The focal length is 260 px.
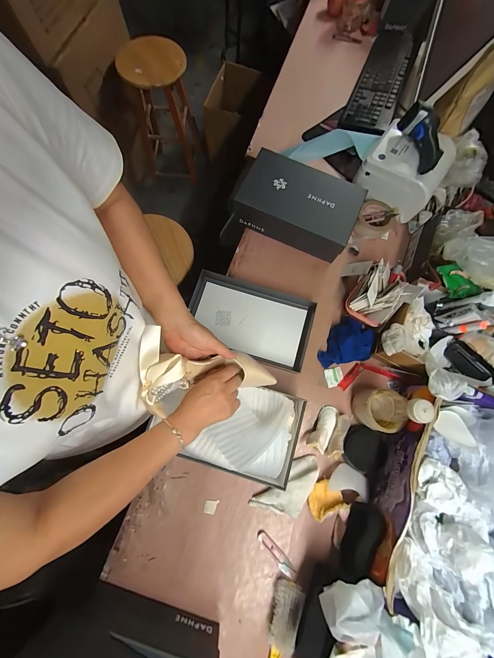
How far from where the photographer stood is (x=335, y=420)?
0.583 meters

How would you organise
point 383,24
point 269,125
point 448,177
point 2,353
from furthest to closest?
point 269,125 → point 383,24 → point 448,177 → point 2,353

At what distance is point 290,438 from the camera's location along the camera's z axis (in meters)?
0.520

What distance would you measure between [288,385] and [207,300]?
29.3 cm

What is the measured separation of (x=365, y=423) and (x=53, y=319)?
588 millimetres

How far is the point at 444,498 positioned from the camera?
42.4 centimetres

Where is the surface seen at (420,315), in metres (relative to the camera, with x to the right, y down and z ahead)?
(0.384, -0.030, 0.565)

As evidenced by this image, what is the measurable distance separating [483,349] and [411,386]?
194 mm

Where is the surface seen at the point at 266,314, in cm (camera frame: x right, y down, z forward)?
(4.9, -3.7, 66.1)

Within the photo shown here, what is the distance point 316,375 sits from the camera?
0.621 metres

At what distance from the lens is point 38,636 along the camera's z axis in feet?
1.226

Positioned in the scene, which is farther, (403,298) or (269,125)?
(269,125)

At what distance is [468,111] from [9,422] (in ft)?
3.562

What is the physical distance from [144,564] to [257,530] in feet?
0.775

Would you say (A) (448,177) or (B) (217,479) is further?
(A) (448,177)

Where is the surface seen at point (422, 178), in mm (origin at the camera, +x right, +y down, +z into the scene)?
(418, -360, 609)

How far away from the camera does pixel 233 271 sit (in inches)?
26.90

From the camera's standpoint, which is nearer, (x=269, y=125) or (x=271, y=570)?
(x=271, y=570)

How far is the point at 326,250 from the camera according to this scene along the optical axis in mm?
645

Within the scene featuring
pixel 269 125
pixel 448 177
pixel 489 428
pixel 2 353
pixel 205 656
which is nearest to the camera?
pixel 2 353

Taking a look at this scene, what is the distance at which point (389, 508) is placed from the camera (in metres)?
0.479

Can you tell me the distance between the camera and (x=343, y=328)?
0.624 metres

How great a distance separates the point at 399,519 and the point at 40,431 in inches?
22.03
